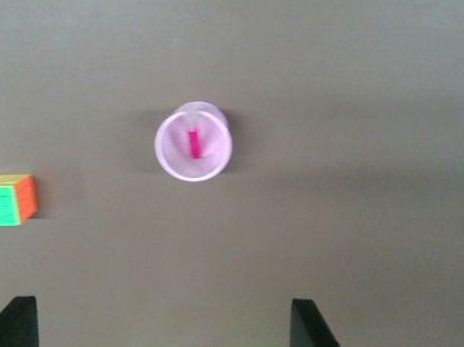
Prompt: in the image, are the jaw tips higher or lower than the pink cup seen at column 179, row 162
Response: lower

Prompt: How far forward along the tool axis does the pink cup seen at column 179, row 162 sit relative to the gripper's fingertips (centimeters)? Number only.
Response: 41.2

